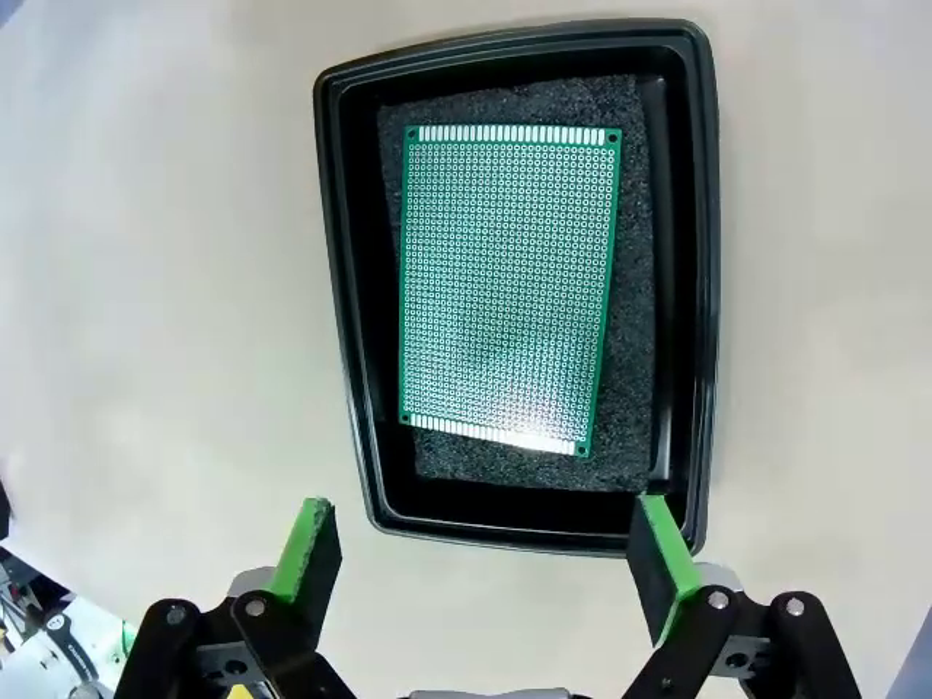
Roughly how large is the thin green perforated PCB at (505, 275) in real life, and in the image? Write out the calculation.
True size: about 12.1 cm
Endpoints: (497, 440), (513, 126)
Apparent size = sqrt((513 - 497)^2 + (440 - 126)^2) = 314 px
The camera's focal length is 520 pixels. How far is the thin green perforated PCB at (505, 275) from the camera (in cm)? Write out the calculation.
Depth = focal length * true size / apparent size = 520 * 12.1 / 314 = 20.0 cm
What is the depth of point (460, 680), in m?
0.275
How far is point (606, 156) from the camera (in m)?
0.168
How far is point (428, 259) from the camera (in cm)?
19.7
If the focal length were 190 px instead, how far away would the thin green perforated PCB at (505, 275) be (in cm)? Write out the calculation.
Depth = focal length * true size / apparent size = 190 * 12.1 / 314 = 7.3 cm
